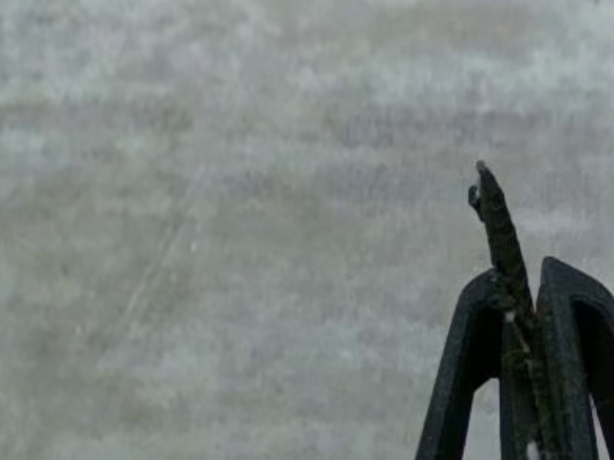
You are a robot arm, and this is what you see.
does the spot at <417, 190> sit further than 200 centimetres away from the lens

Nope.

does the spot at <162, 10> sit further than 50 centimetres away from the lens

Yep.

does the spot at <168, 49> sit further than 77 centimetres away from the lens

Yep.

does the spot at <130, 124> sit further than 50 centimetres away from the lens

Yep.

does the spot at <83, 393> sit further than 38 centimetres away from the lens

Yep.

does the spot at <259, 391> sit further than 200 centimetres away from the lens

Nope.

